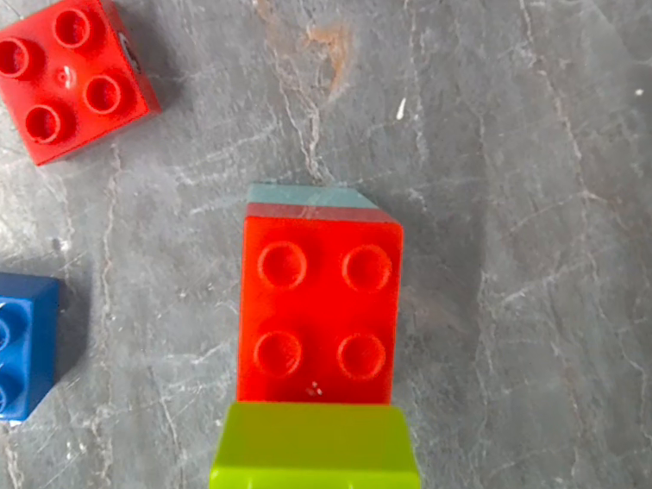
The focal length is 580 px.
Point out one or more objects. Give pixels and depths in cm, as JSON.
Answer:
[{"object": "red body brick", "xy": [319, 309], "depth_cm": 11.4}]

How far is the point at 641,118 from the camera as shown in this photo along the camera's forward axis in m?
0.17

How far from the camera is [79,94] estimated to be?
14.1 centimetres

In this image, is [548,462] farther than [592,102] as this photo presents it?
Yes

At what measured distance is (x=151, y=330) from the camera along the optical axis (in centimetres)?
17.3

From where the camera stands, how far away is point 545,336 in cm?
18.4

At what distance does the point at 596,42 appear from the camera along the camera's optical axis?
0.17 m

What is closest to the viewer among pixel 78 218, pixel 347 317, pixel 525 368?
pixel 347 317

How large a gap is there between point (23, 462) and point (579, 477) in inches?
6.85

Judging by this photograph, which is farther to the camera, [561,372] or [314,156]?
[561,372]

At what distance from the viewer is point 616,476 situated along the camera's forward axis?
196 millimetres

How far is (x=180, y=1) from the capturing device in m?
0.15

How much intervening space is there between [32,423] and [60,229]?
5.6 centimetres

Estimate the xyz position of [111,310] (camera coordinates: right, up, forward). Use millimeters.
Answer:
(-63, -17, 170)

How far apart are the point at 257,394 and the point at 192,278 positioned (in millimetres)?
63

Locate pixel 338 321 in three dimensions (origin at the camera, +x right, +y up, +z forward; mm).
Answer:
(2, -13, 115)

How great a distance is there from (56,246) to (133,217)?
0.076 ft

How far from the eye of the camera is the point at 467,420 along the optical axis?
0.19 m
